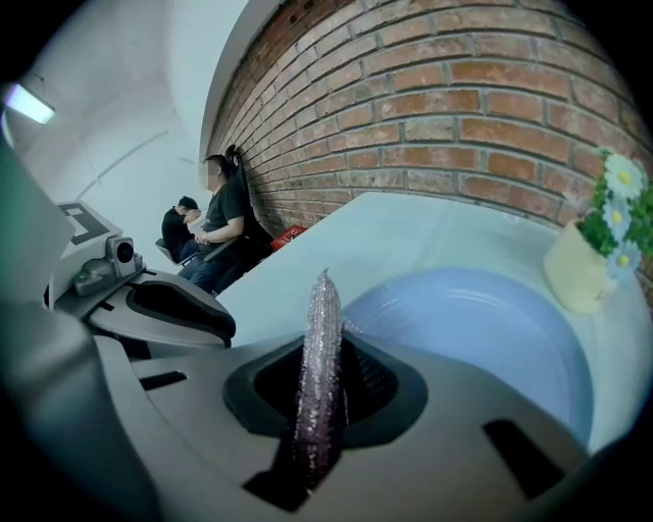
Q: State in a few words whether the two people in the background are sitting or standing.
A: Both are sitting.
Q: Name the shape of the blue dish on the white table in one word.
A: Round
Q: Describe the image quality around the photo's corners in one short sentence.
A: The corners are darkened to black by the wide-angle lens.
Q: Camera distance of the spot at pixel <320, 369>? (in m) Format: JSON
A: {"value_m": 0.065}
Q: What distance separates the spot at pixel <222, 173> from the spot near <321, 348>? (in m) Format: JSON
A: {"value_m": 1.187}
Q: Tell me the distance from the camera to the spot at pixel <327, 253>. (in m) Format: JSON
A: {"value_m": 0.258}
Q: Is the spot at pixel <390, 231> further away from the camera than the spot near <321, 348>? Format: JSON
A: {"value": true}
